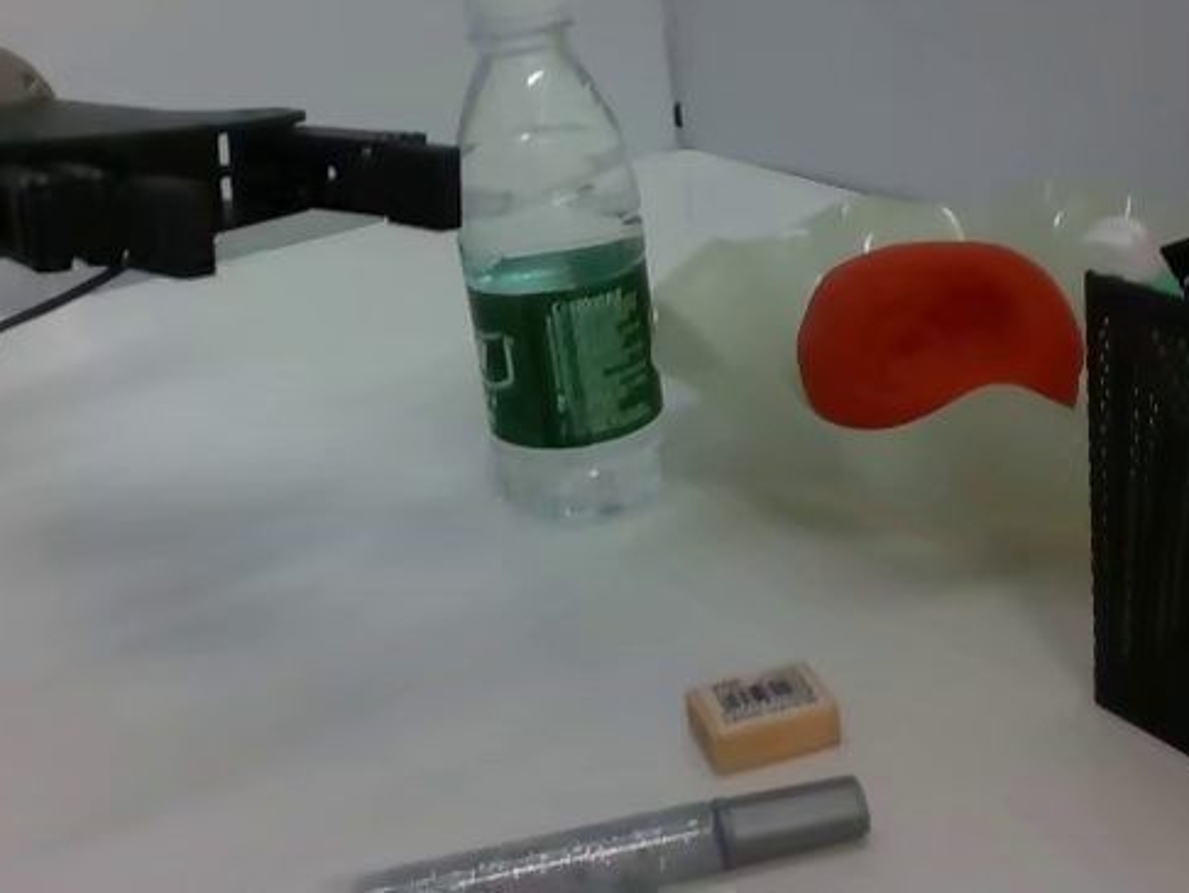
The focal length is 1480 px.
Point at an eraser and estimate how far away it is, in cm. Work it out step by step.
Pixel: (764, 713)
Edges: (694, 734), (835, 702)
Size in the image = sqrt((835 - 694)^2 + (734 - 702)^2) = 145 px
True size: about 3.5 cm
Depth = focal length * true size / size in the image = 1480 * 3.5 / 145 = 35.7 cm
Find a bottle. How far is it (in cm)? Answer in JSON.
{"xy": [563, 294], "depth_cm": 45.8}
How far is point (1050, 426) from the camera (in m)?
0.39
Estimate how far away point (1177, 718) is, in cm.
33.6
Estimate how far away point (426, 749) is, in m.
0.38
